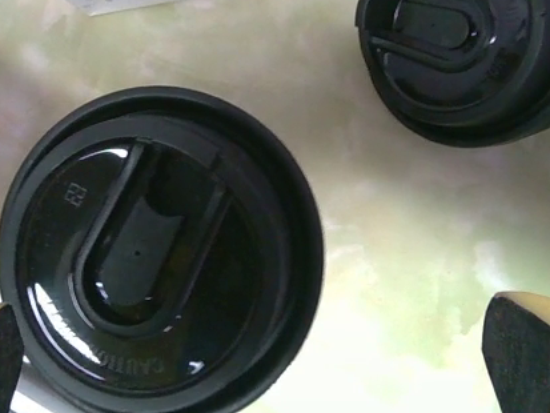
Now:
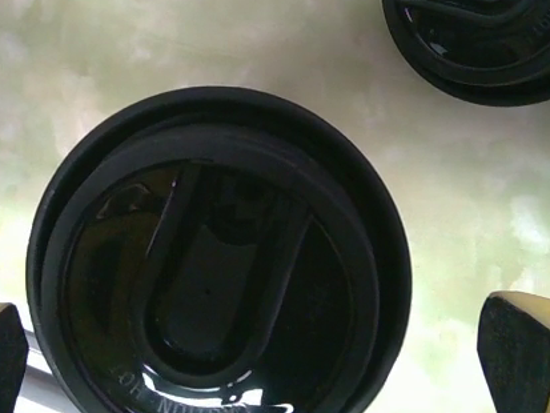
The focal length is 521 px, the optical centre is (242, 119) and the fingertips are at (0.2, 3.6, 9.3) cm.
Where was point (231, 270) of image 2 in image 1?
[160, 236]
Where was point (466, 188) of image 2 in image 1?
[433, 227]
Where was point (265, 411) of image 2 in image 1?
[176, 367]
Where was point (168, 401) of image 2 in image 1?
[94, 347]
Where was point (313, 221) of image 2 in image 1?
[232, 202]
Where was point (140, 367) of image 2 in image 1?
[74, 312]
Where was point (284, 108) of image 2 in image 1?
[228, 110]
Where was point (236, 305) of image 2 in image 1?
[160, 266]
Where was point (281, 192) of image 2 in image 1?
[206, 172]
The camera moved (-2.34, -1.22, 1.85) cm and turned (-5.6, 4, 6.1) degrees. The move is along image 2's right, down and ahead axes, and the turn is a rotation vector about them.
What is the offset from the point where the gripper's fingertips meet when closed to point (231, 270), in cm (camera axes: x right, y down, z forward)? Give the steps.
Same point in image 1: (160, 236)
Lens distortion: small
With the camera's turn undone = (160, 236) rotated by (5.6, -4, -6.1) degrees = (134, 195)
Shift in x = 134 - 231 = -97 px
Pixels from centre = 134 - 242 = -108 px
Depth = (focal length · move right - pixels from centre · move ahead) / shift = (521 · (-2.34) - (-108) · 1.85) / (-97) = (-1219.14 - (-199.8)) / (-97) = -1019.34 / (-97) = 10.5 cm
Right of the camera = (x - centre x) · depth / focal length = (231 - 242) · 10.5 / 521 = -0.2 cm
Down from the camera = (y - centre y) · depth / focal length = (270 - 119) · 10.5 / 521 = 3.0 cm
Offset = (right, down, depth) - fingertips = (-0.2, 3.0, 10.5) - (0.2, 3.6, 9.3) = (-0.4, -0.6, 1.2) cm
Between the fingers? maybe
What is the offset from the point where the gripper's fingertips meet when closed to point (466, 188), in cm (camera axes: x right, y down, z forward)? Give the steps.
Same point in image 1: (433, 227)
Lens distortion: small
With the camera's turn undone = (433, 227) rotated by (5.6, -4, -6.1) degrees = (398, 155)
Shift in x = 398 - 466 = -68 px
Pixels from centre = 398 - 242 = 156 px
Depth = (focal length · move right - pixels from centre · move ahead) / shift = (521 · (-2.34) - 156 · 1.85) / (-68) = (-1219.14 - 288.6) / (-68) = -1507.74 / (-68) = 22.2 cm
Right of the camera ≈ 9.7 cm
Down from the camera ≈ 3.0 cm
Offset = (right, down, depth) - fingertips = (9.7, 3.0, 22.2) - (0.2, 3.6, 9.3) = (9.5, -0.6, 12.9) cm
Between the fingers? no
